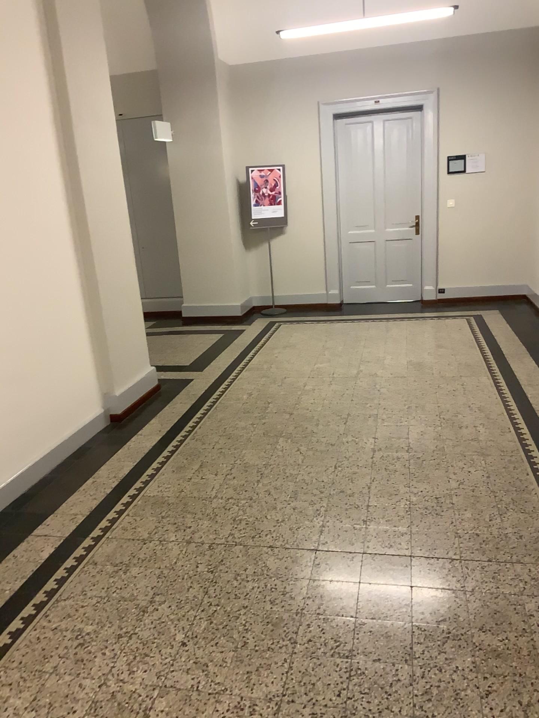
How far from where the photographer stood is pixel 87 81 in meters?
4.02

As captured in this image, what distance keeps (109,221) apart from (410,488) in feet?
9.00

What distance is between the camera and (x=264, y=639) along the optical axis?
2.12 m

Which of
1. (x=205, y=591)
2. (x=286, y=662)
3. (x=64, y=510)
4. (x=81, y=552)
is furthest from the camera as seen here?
(x=64, y=510)

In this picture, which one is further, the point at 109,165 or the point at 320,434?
the point at 109,165

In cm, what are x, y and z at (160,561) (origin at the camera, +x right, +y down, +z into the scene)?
(-47, 92, 261)

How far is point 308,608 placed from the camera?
7.37ft

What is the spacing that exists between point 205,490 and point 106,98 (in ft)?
9.32

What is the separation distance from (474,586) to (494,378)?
251 cm

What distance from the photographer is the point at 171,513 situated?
299cm

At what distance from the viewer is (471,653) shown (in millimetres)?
1984

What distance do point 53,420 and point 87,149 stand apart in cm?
184

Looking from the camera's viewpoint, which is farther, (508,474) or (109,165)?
(109,165)

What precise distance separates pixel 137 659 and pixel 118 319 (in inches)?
107

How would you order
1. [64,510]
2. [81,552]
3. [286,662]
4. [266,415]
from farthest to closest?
[266,415]
[64,510]
[81,552]
[286,662]

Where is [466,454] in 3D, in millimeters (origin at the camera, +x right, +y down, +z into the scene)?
(1115, 583, 3365)

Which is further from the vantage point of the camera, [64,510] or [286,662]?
[64,510]

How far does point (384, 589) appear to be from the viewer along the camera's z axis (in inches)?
91.2

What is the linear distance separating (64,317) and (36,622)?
2.03 meters

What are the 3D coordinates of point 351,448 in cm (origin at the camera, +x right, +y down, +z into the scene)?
(49, 58, 357)

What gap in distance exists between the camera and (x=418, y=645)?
2035 millimetres

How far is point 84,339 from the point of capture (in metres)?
4.04

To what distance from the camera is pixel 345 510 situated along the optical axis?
2.90 m
